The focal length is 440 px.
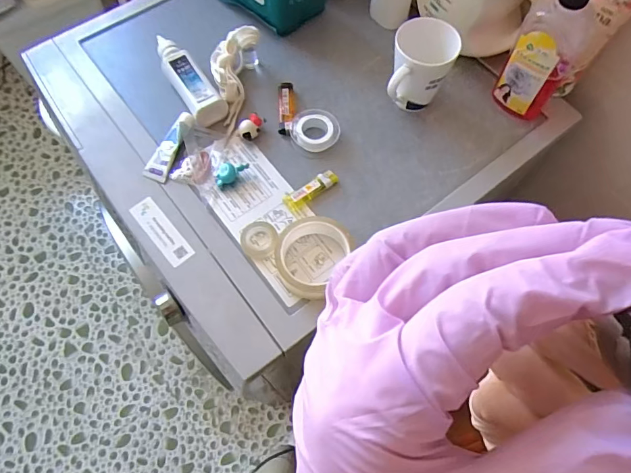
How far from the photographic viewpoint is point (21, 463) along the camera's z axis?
120.7 centimetres

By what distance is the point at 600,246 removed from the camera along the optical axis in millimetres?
99

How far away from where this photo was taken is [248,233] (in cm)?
55.1

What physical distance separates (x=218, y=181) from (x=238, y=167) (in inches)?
1.28

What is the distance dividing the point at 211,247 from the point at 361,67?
355 mm

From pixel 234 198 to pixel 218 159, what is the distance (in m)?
0.063

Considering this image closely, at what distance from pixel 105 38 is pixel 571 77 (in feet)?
2.286

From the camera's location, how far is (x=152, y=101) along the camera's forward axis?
0.631 meters

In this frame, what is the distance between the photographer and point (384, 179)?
1.928 ft

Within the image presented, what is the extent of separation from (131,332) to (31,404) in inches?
13.01

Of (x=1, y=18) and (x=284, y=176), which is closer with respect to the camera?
(x=284, y=176)

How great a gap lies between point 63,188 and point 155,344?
66.2cm

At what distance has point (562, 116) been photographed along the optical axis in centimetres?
62.4

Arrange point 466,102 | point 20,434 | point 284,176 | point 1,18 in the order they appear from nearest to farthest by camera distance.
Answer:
point 284,176 → point 466,102 → point 20,434 → point 1,18

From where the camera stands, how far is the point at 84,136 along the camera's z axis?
608 millimetres

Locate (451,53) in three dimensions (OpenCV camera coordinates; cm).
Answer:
(17.5, -23.5, 56.1)

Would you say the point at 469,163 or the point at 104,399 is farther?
the point at 104,399

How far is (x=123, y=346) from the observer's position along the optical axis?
1.325m

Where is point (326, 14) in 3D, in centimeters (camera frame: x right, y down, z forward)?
(1.8, -36.2, 71.2)

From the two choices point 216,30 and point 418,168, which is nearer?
point 418,168

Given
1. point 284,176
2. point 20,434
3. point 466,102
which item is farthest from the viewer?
point 20,434

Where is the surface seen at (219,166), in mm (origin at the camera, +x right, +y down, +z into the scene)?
(-130, -94, 587)

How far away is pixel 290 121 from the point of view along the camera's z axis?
60.9cm
